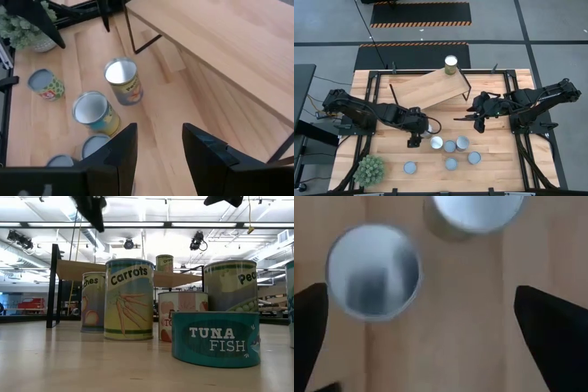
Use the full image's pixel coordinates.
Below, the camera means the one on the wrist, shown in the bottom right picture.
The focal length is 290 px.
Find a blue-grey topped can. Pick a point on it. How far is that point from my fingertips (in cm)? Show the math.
Where the fingertips would meet: pixel (429, 301), depth ≈ 11.0 cm
Blue-grey topped can: pixel (373, 272), depth ≈ 20.0 cm
Forward = object depth − fingertip depth = 20.0 − 11.0 = 9.0 cm
Right of the fingertips ≈ -3.0 cm
Down from the fingertips ≈ -0.4 cm
Straight-line distance = √(forward² + right² + down²) = √(9.0² + (-3.0)² + (-0.4)²) = 9.5 cm
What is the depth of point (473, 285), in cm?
29.2
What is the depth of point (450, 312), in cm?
29.1
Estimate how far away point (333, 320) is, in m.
0.30
